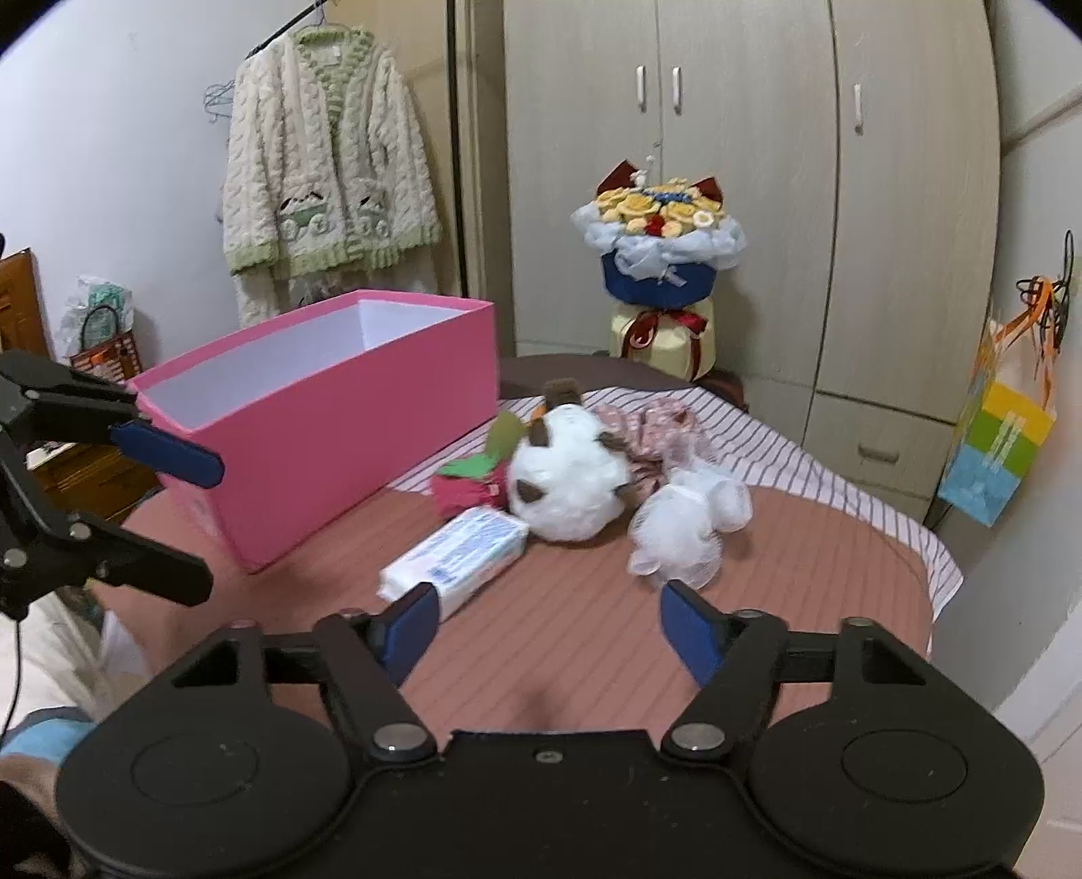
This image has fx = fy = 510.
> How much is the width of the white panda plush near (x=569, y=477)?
Somewhere near 3.0 in.
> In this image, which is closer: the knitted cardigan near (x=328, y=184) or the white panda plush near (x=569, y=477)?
the white panda plush
